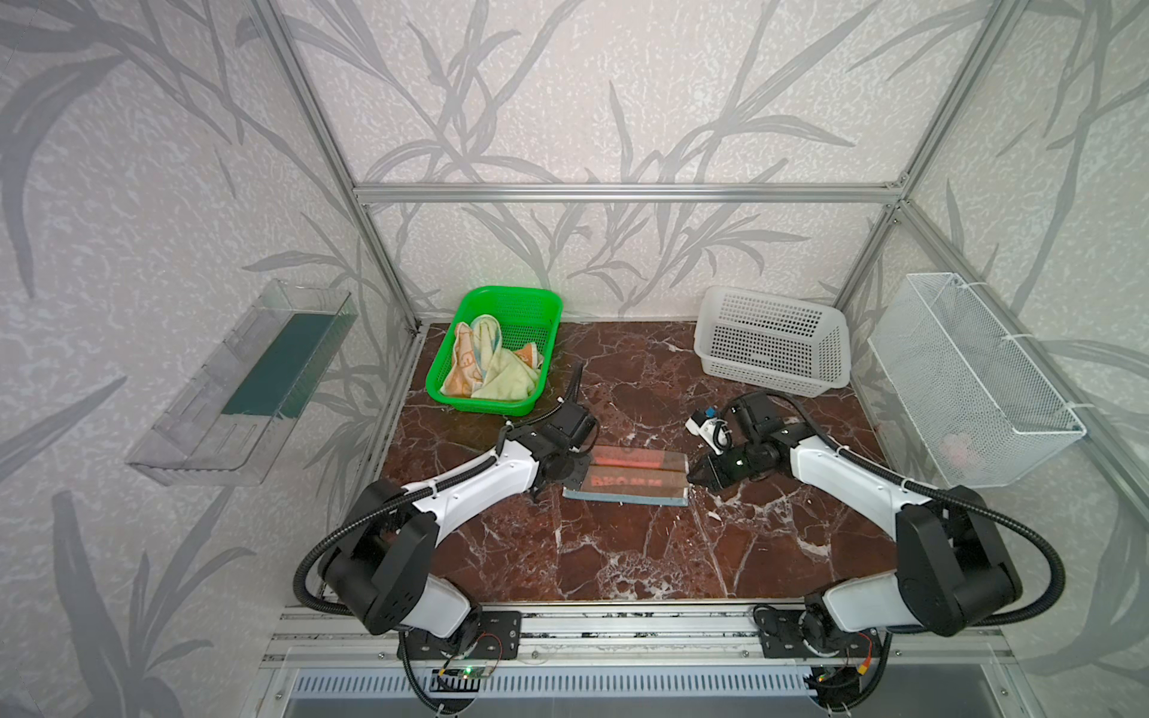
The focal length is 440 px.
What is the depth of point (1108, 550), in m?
0.600
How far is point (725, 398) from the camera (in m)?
1.079
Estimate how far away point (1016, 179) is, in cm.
73.4
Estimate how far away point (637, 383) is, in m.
1.108
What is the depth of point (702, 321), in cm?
109.9
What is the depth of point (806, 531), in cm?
87.1
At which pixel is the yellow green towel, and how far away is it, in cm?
(505, 375), 103.8 cm
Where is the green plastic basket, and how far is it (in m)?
(494, 356), 1.066 m
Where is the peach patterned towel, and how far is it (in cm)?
(464, 376), 103.4 cm
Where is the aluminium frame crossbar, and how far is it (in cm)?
(599, 192), 96.7 cm
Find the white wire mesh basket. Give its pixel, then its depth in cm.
(973, 423), 78.7 cm
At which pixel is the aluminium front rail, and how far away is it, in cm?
(546, 634), 76.7 cm
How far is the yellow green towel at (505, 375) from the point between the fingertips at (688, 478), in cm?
47.6
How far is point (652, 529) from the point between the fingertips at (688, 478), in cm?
12.6
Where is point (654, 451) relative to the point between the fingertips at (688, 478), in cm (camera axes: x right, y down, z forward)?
-5.3, -3.0, 11.5
